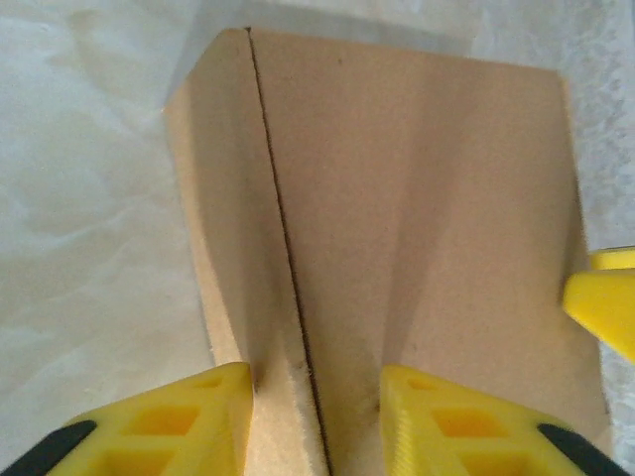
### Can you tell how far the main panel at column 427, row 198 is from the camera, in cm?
Approx. 10.9 centimetres.

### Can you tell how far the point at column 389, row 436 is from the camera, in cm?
Approx. 8.3 centimetres.

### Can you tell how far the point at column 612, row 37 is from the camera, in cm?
Approx. 35.6 centimetres.

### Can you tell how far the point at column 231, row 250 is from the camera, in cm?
Approx. 9.5 centimetres.

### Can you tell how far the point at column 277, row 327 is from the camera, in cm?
Approx. 8.3 centimetres.

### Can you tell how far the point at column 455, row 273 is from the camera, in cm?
Approx. 11.4 centimetres.

